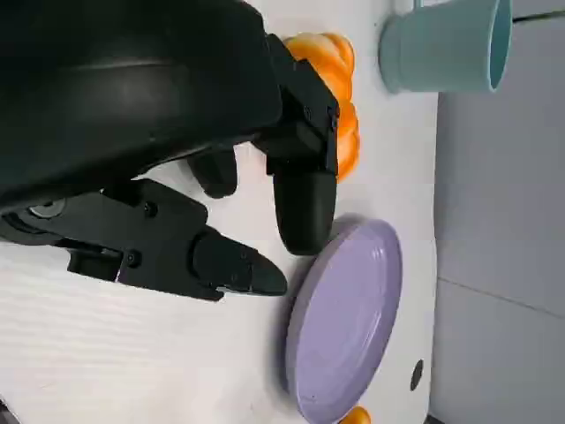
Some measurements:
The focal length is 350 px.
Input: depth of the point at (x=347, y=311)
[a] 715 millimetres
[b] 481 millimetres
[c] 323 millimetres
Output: c
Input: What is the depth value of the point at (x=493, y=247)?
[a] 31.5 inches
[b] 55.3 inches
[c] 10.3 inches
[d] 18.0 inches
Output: d
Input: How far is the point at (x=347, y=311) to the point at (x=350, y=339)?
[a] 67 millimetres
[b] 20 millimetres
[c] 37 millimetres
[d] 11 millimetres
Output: c
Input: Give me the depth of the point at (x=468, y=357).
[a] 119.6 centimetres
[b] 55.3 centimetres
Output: b
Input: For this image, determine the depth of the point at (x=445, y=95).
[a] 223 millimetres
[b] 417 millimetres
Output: b
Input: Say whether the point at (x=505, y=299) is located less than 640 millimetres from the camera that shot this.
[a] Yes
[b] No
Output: a
